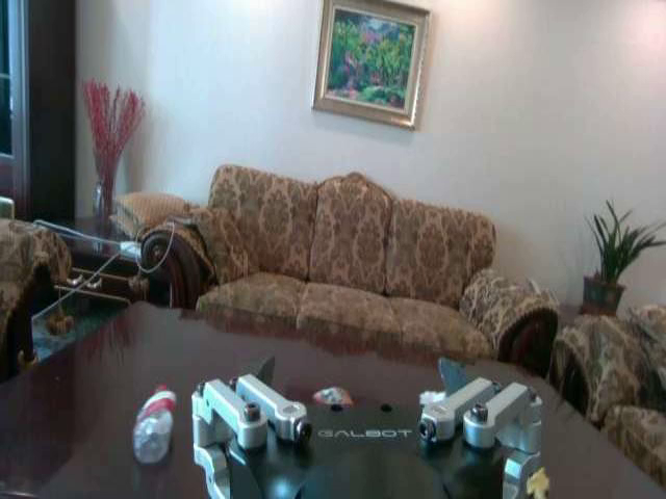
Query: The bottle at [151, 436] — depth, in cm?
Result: I'd estimate 69.1 cm.
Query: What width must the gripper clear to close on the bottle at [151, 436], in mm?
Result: roughly 70 mm
